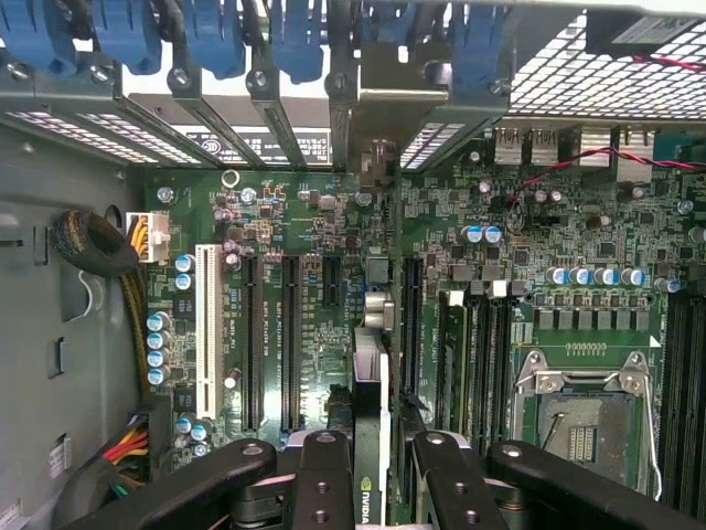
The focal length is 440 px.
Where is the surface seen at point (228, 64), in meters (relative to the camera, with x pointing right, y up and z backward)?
(-0.030, 0.049, -0.103)

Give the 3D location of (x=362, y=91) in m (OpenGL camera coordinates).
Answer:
(0.003, 0.045, -0.109)

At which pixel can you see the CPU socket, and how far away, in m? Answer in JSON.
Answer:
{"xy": [579, 414], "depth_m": 0.231}

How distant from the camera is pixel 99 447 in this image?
0.193m

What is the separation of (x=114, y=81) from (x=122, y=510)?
100 mm

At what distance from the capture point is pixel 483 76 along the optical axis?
0.106 m

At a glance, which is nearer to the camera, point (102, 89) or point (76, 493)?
point (102, 89)

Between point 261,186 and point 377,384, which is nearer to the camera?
point 377,384

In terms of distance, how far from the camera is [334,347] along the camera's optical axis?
22.6 centimetres

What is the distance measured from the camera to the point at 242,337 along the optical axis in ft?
0.735

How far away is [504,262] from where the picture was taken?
226 mm

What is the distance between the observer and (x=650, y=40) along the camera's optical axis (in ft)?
0.295

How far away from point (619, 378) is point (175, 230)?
0.244 metres

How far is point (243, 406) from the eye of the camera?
223 mm

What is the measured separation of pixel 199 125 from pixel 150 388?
14.5 centimetres

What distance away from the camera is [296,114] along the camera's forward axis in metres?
0.129

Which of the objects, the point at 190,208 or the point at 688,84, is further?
the point at 190,208

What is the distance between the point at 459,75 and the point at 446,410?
17.4 cm

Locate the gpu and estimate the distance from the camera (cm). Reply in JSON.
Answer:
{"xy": [370, 387], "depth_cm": 13.3}
